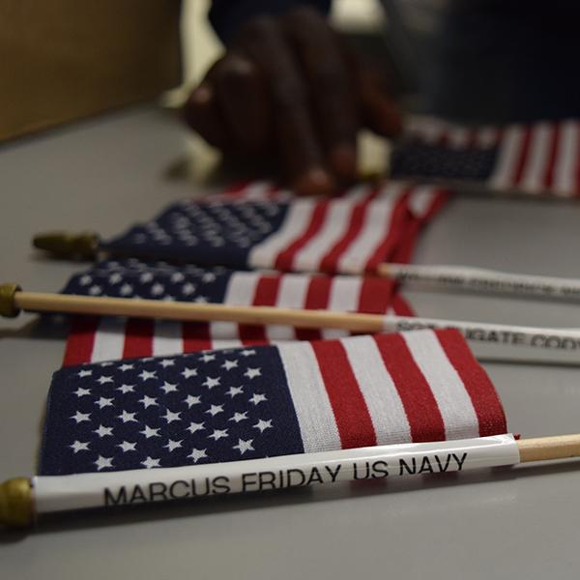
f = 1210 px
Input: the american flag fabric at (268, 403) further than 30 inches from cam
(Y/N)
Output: N.
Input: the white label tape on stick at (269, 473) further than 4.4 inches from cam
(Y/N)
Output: Y.
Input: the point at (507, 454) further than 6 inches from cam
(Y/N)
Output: Y.
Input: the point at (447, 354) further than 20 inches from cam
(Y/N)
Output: N.
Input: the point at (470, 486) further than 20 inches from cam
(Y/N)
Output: N.
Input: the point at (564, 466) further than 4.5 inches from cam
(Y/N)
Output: Y.
